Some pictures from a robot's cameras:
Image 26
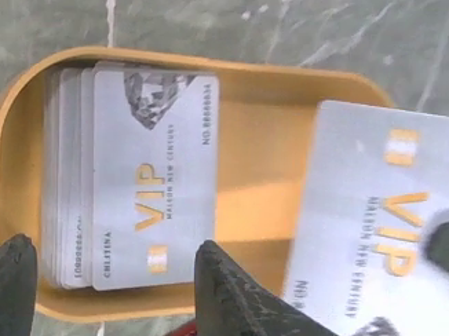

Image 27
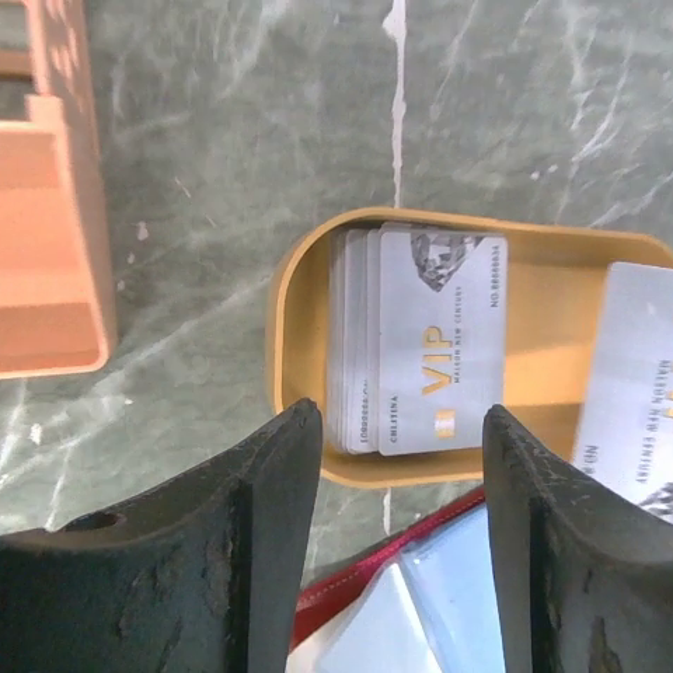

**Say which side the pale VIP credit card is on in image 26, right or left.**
left

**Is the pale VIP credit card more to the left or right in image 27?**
right

